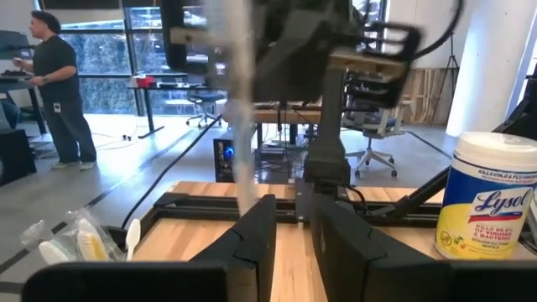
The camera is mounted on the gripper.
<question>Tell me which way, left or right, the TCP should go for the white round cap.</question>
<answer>Right.</answer>
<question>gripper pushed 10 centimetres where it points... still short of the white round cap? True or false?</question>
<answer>True.</answer>
